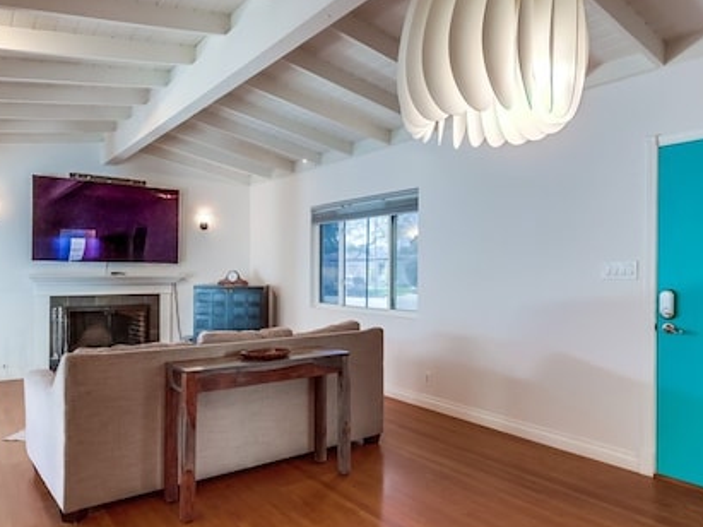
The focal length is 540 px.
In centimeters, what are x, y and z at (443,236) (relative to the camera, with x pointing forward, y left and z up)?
(461, -77, 22)

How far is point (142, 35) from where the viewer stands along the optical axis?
350cm

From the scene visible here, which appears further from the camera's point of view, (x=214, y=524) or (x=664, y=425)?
(x=664, y=425)

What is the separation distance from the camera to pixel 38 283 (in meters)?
5.69

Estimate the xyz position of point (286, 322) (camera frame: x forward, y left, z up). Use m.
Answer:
(6.75, 0.83, -0.75)

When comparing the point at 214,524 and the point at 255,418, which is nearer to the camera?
the point at 214,524

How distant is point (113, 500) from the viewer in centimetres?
264

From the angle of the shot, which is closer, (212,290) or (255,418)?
(255,418)

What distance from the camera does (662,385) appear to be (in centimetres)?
322

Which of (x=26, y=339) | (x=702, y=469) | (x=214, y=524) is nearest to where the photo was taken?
(x=214, y=524)

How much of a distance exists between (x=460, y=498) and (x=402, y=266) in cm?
262

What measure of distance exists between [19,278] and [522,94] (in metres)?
5.84

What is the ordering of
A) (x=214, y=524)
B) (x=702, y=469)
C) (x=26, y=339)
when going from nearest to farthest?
(x=214, y=524), (x=702, y=469), (x=26, y=339)

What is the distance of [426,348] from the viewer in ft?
15.8

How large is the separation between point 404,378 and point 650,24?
3.30 meters

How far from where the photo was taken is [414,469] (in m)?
3.30

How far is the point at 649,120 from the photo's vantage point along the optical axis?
3.32m

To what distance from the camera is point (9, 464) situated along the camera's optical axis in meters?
3.24

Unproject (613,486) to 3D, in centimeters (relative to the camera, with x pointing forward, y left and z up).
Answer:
(310, -148, -127)

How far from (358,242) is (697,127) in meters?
3.29

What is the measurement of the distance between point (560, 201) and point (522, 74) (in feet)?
7.97

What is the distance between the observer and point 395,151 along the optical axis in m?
5.13

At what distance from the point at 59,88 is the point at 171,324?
10.6 ft
